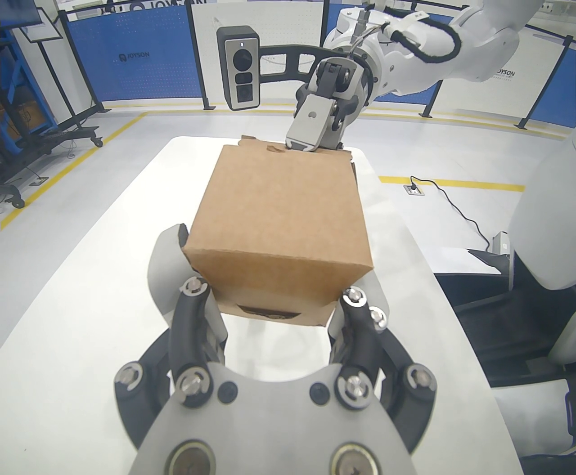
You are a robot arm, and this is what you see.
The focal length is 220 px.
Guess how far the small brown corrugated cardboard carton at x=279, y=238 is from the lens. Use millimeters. 89 millimeters
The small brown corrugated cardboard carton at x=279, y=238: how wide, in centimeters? 7.5 centimeters
